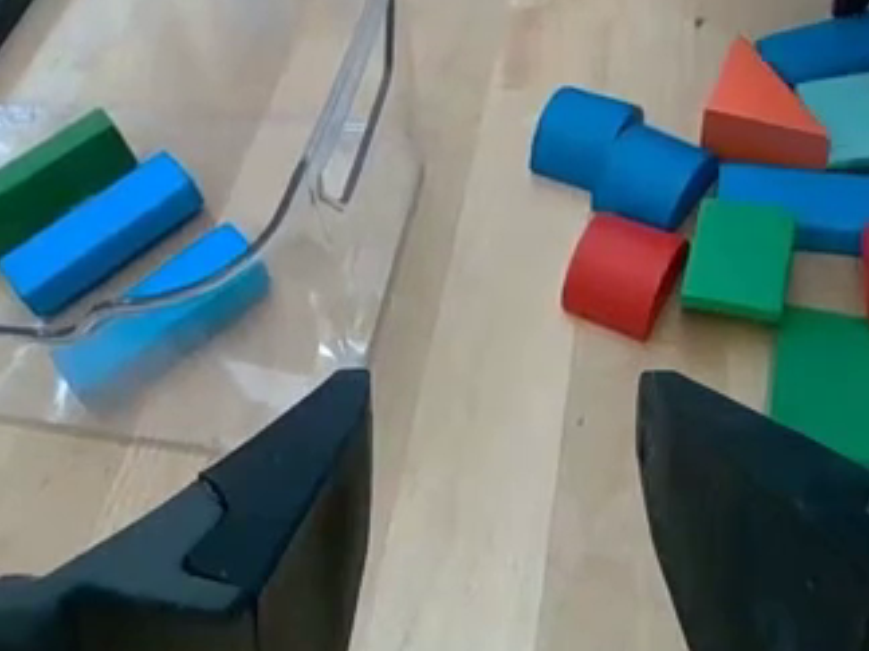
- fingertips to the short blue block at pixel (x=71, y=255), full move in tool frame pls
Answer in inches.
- Left 5.4 inches, down 1.8 inches, forward 7.8 inches.
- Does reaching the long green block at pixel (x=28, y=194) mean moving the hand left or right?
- Left.
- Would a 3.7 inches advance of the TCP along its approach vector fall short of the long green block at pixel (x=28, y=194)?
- Yep.
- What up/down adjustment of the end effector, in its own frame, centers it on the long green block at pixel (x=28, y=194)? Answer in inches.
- Down 1.1 inches.
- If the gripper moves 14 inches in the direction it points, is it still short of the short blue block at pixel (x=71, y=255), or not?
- Nope.
